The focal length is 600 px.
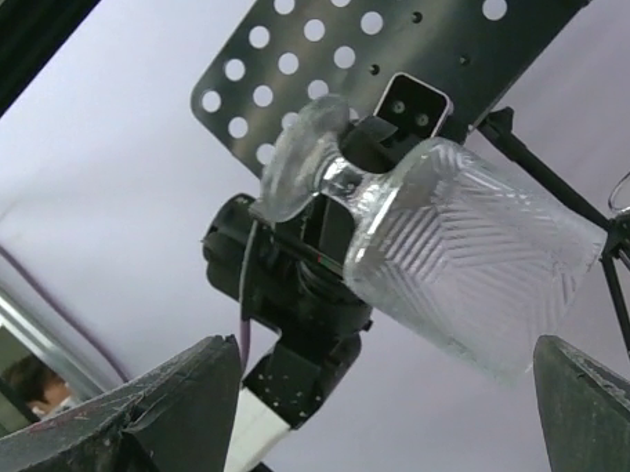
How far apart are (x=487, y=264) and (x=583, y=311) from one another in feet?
2.139

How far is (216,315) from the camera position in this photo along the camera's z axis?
2.762 ft

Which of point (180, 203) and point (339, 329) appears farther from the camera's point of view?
point (180, 203)

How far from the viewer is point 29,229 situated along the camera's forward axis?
879mm

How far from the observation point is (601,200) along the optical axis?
74.8 centimetres

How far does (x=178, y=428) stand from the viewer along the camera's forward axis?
0.358 feet

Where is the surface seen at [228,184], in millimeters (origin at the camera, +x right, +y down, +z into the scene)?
(-111, -68, 825)

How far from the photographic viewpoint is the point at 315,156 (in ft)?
0.800

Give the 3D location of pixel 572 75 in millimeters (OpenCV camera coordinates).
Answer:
(336, -211, 749)

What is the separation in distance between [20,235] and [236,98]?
0.421 meters

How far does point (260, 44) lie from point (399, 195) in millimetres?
483

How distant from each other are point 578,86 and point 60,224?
72.1cm

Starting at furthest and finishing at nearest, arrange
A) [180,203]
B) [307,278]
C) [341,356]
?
[180,203], [341,356], [307,278]

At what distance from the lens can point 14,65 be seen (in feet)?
7.669

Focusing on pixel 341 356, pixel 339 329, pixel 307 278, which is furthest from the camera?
pixel 341 356

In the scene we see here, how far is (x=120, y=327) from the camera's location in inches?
34.21

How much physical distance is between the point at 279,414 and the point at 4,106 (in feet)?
7.758

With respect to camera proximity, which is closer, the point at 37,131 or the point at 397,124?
the point at 397,124

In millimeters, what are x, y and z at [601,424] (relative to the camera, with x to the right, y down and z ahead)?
(48, 32, 94)

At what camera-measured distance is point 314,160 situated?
0.245m

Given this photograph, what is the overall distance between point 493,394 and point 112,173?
1.973 ft

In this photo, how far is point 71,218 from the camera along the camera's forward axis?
868mm

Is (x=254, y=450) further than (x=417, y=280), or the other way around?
(x=254, y=450)
